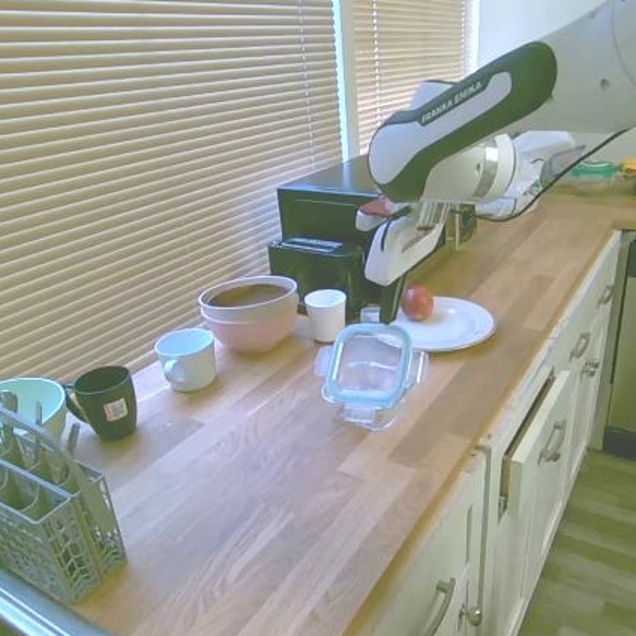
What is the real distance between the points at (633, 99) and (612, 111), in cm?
2.0
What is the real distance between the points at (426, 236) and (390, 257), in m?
0.130
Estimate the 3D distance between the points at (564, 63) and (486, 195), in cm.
21.3
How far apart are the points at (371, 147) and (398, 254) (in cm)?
15.4
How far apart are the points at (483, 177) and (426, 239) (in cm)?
20.3
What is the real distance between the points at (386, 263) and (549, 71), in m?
0.324
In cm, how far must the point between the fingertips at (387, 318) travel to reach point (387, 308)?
2.5
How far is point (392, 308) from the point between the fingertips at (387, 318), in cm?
2.9
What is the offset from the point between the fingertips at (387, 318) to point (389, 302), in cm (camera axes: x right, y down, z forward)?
0.1, -2.4, -2.8
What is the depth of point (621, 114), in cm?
50.0
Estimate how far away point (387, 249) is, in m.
0.763
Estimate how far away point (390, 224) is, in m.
0.756
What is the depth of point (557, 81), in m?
0.499
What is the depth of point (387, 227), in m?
0.748
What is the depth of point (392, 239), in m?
0.760
